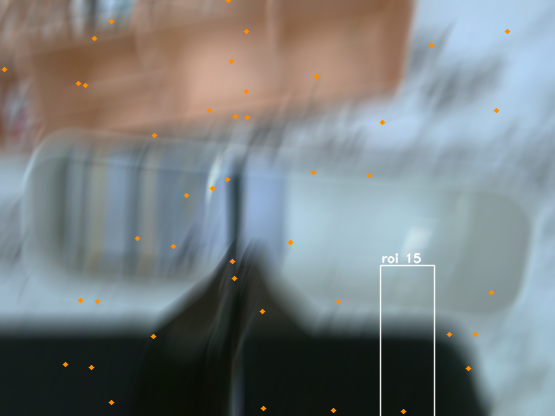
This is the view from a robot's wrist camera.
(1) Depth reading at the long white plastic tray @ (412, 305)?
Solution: The long white plastic tray @ (412, 305) sits 307 mm from the camera.
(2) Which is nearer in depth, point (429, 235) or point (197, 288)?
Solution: Of point (429, 235) and point (197, 288), the one in front from the camera's view is point (197, 288).
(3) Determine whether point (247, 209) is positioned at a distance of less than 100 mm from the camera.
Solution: no
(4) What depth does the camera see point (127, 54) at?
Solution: Point (127, 54) is at a depth of 280 mm.
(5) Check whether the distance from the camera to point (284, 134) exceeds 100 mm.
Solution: yes
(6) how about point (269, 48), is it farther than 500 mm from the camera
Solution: no
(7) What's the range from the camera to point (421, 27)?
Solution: Point (421, 27) has a depth from the camera of 299 mm.
